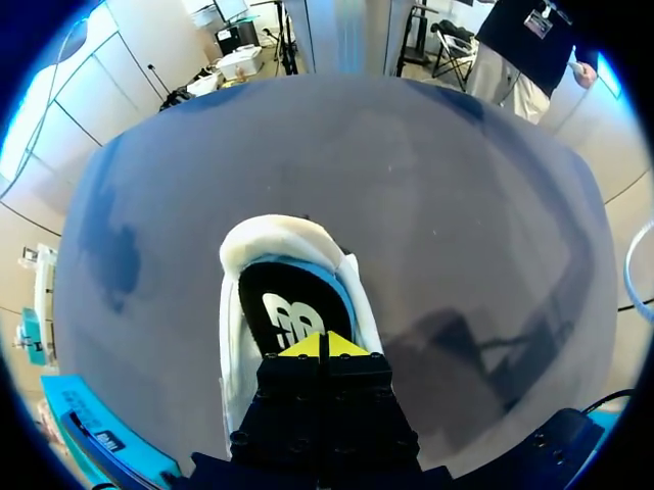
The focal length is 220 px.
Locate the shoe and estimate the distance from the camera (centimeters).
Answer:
[274,240], 8.2 centimeters

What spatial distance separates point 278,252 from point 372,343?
6.4cm

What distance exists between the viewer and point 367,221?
8.10 inches

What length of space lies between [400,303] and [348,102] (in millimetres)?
272

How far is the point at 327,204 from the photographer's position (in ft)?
0.700

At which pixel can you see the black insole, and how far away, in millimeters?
(284, 308), 99 millimeters

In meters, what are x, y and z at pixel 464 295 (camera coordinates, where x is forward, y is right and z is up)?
(0.179, 0.138, -0.045)

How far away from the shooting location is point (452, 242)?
0.194 metres

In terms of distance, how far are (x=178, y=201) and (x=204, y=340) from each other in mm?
178

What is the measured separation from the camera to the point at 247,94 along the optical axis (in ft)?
0.927

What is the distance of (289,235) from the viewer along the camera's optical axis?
0.272ft

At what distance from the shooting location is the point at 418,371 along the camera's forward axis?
0.164 metres

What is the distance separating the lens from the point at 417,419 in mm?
149

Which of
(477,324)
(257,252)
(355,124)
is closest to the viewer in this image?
(257,252)

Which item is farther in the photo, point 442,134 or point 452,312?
point 442,134

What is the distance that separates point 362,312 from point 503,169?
0.980 feet

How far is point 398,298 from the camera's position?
18.4 cm

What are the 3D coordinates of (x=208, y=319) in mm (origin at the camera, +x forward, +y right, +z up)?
(190, -119, -70)

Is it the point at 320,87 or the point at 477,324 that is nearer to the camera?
the point at 477,324
